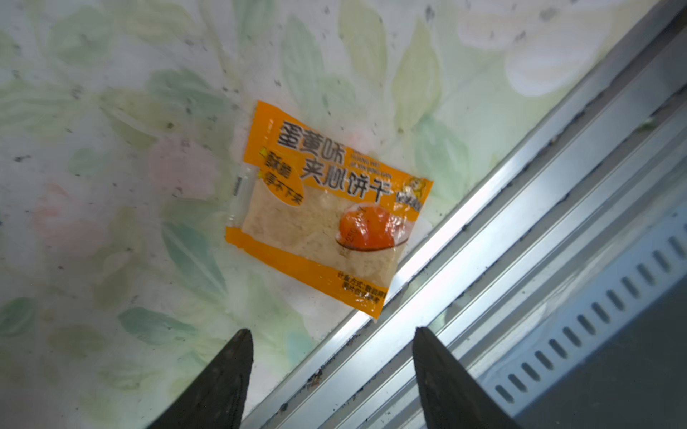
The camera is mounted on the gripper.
Q: Shift the hand to face the orange biscuit packet at (327, 212): how much over and up or down?
A: 0.5 cm to the left, 3.0 cm up.
Q: What left-right shift would put the TCP in line with the metal rail at (483, 259)?
A: 8.6 cm to the right.
Q: Please estimate how far the orange biscuit packet at (327, 212) lies ahead of the gripper tips along its pointing axis.
A: About 4.7 cm.
Q: How far do I need to slide sideways to line up with the vented cover at (594, 316)?
A: 15.6 cm to the right.
